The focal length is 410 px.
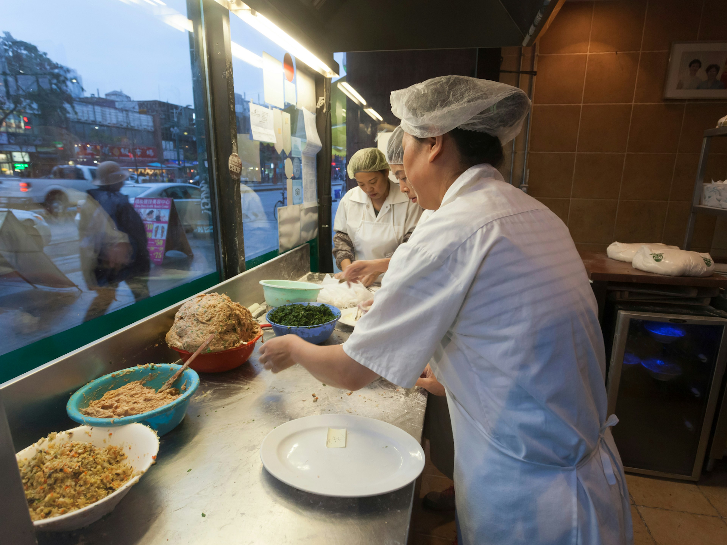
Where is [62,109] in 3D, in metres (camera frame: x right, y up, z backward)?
(-0.87, 0.47, -1.18)

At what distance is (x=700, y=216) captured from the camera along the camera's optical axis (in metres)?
3.44

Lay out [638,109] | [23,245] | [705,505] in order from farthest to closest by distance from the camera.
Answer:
[638,109]
[705,505]
[23,245]

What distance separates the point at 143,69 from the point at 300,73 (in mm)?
1520

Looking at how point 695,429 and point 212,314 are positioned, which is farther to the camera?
point 695,429

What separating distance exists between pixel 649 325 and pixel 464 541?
1.99 meters

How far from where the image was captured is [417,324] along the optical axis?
0.93 metres

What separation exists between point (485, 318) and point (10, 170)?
49.4 inches

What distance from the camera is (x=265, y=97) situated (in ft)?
7.54

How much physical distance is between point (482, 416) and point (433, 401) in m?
0.99

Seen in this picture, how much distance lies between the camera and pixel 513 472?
992 millimetres

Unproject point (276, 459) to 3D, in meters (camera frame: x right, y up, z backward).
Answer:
(-0.21, -0.46, -0.99)

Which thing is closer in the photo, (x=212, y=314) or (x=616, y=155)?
(x=212, y=314)

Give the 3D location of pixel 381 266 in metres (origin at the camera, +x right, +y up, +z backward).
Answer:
(0.09, 0.03, -2.08)

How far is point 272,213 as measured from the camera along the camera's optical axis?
2.55m

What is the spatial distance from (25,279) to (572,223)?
389cm

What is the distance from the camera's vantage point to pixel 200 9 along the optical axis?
1744mm

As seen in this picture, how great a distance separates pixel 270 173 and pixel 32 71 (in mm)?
1388

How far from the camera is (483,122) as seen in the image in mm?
1128

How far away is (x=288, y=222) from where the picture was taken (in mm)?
2764

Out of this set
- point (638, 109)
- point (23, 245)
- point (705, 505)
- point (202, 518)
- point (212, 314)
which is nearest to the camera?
point (202, 518)

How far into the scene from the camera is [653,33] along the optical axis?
329 cm

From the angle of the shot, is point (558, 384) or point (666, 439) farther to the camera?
point (666, 439)
